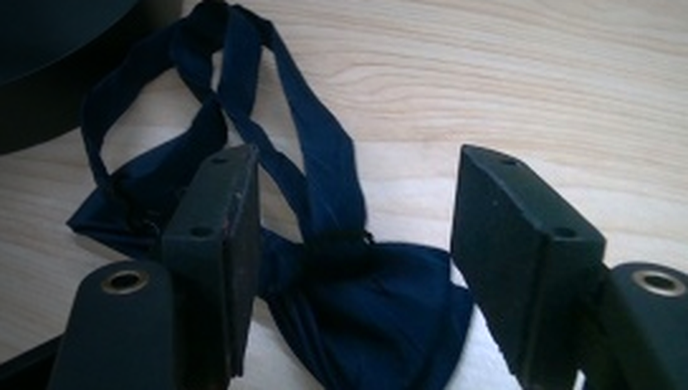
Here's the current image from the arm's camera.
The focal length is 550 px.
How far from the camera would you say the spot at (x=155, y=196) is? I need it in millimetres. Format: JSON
{"value_mm": 163}
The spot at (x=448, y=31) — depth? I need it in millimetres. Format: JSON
{"value_mm": 229}
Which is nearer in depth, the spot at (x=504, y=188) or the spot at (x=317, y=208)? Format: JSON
{"value": "spot at (x=504, y=188)"}
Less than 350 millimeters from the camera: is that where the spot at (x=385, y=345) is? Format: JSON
{"value": true}
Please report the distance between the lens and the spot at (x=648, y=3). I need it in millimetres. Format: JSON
{"value_mm": 246}
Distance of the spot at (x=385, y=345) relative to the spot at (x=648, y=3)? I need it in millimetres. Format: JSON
{"value_mm": 202}
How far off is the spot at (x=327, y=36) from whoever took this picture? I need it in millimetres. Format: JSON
{"value_mm": 224}
